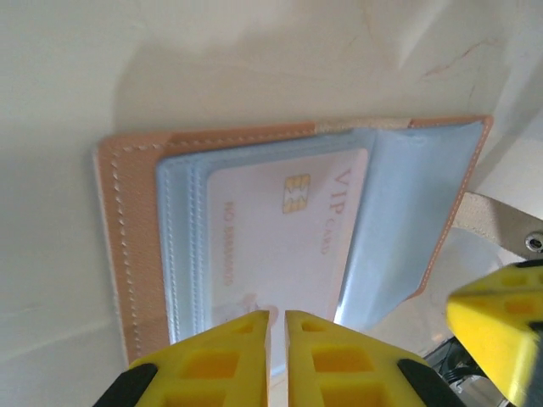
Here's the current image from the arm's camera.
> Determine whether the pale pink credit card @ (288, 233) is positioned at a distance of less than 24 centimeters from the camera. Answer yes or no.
yes
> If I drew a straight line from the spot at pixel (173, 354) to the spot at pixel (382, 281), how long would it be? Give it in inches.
4.4
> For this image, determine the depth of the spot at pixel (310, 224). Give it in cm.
11.0
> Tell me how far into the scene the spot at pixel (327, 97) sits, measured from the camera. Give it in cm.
10.0
